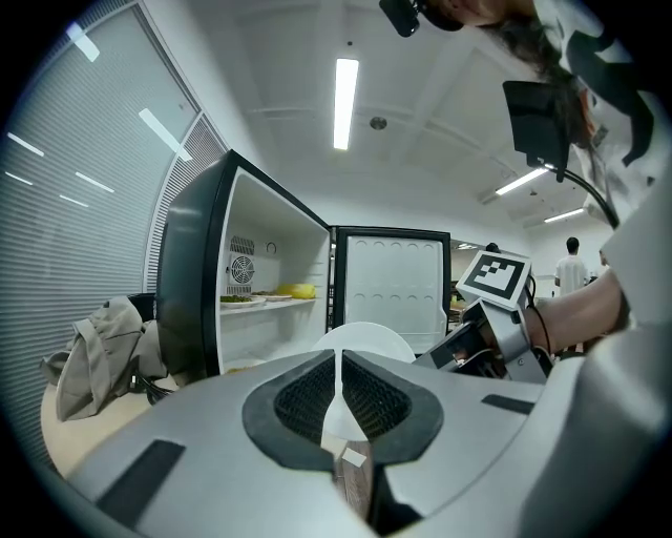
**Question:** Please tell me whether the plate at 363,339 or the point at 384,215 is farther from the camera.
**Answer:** The point at 384,215.

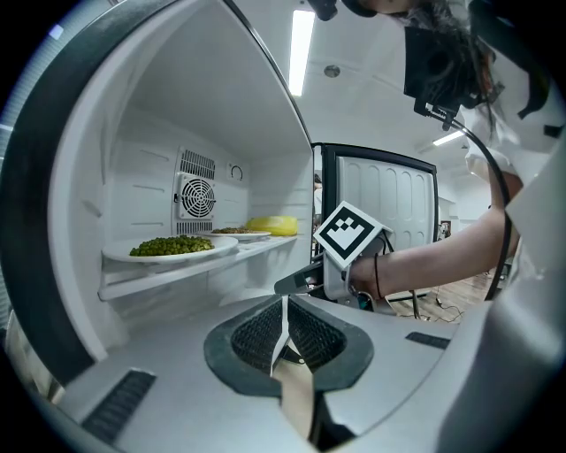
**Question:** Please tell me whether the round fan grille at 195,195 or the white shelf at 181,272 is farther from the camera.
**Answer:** The round fan grille.

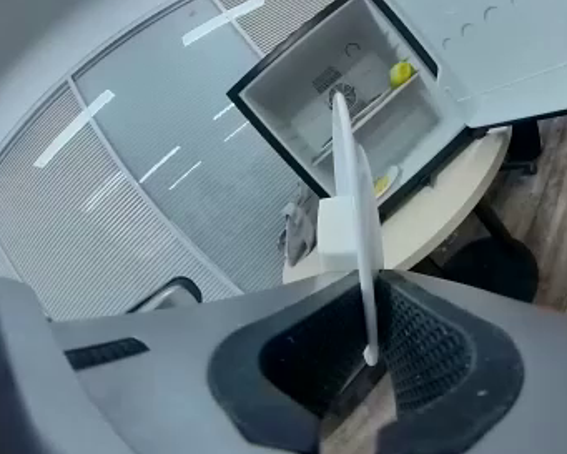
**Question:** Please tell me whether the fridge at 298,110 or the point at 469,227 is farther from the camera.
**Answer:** The point at 469,227.

